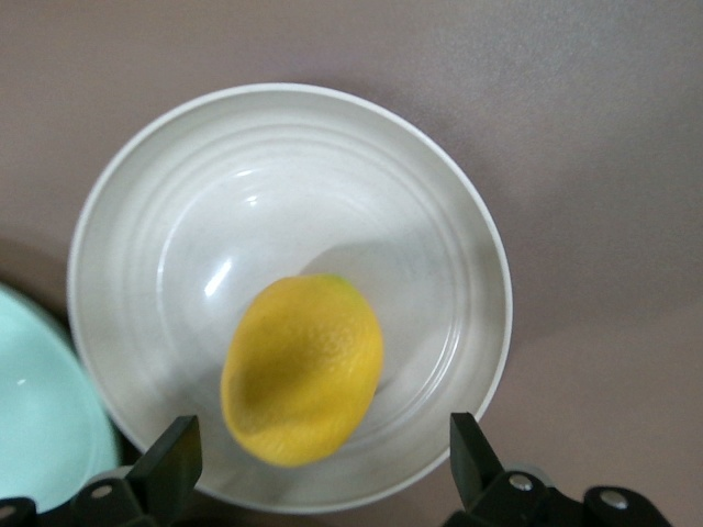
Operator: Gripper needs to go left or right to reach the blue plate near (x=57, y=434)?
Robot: Left
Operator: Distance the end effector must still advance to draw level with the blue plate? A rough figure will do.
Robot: Approximately 63 millimetres
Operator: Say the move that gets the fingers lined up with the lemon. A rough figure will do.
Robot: Left by 8 millimetres, up by 23 millimetres
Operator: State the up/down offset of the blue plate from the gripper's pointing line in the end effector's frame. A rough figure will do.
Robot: Down by 40 millimetres
